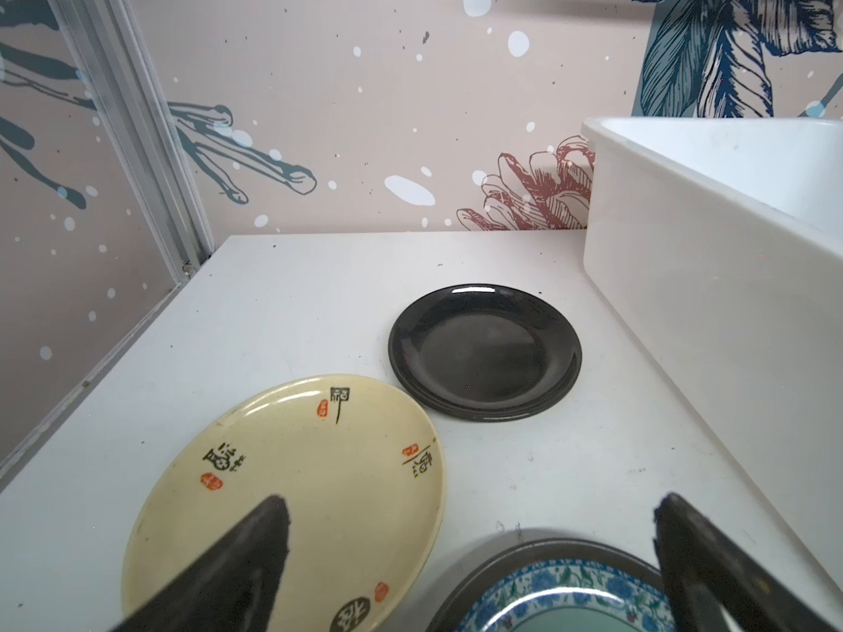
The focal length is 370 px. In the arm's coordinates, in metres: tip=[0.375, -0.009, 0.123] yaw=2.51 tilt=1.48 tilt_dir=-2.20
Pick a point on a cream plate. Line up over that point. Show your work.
Cream plate: at (335, 443)
Going straight down, the gripper lands: below the image
Offset right in the image ≈ -0.081 m
Offset up in the image ≈ 0.104 m
Image right, in the arm's axes = (cos(yaw), sin(yaw)) = (cos(2.51), sin(2.51)) = (-0.807, 0.590)
Image up, in the arm's axes = (-sin(yaw), cos(yaw)) = (-0.590, -0.807)
Move = offset right · image right + offset up · image up = -0.081 · (-0.807, 0.590) + 0.104 · (-0.590, -0.807) = (0.004, -0.132) m
Target = tip + move = (0.375, -0.009) + (0.004, -0.132) = (0.379, -0.141) m
Distance to move = √(0.004² + (-0.132)²) = 0.132 m
Lined up already (within 0.02 m)? 0.132 ≥ 0.02, so no
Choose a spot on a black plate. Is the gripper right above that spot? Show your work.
Black plate: at (485, 354)
Going straight down, the gripper lands: below the image
Offset right in the image ≈ 0.018 m
Offset up in the image ≈ 0.180 m
Image right, in the arm's axes = (cos(yaw), sin(yaw)) = (cos(2.51), sin(2.51)) = (-0.807, 0.590)
Image up, in the arm's axes = (-sin(yaw), cos(yaw)) = (-0.590, -0.807)
Move = offset right · image right + offset up · image up = 0.018 · (-0.807, 0.590) + 0.180 · (-0.590, -0.807) = (-0.121, -0.135) m
Target = tip + move = (0.375, -0.009) + (-0.121, -0.135) = (0.254, -0.144) m
Distance to move = √((-0.121)² + (-0.135)²) = 0.181 m
Lined up (within 0.02 m)? 0.181 ≥ 0.02, so no
